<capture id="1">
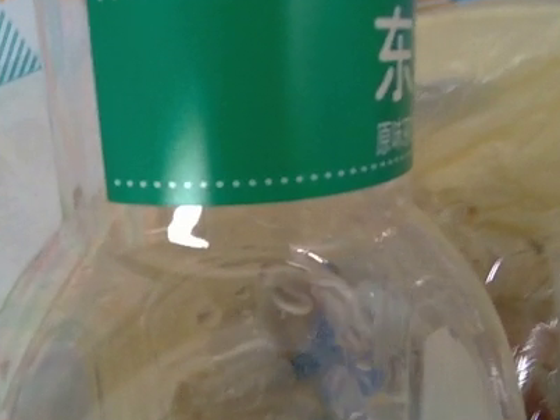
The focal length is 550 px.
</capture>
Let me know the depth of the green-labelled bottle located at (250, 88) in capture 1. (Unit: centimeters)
5.6 cm
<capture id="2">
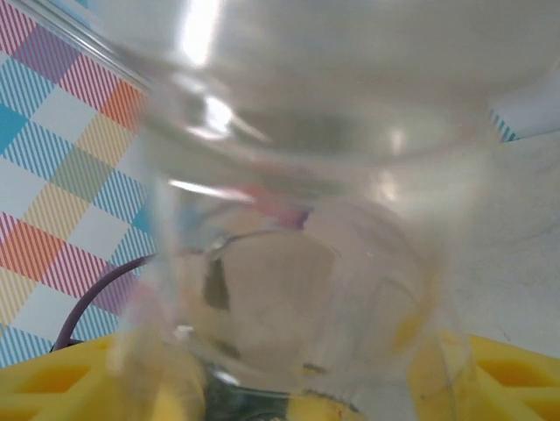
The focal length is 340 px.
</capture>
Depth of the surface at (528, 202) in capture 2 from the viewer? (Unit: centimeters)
38.8 cm
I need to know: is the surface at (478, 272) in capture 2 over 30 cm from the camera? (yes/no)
Yes
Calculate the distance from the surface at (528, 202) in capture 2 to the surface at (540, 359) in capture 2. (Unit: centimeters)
39.8 cm
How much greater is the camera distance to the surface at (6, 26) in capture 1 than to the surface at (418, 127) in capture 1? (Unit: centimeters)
33.8 cm
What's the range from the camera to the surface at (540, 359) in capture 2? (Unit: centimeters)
6.8 cm
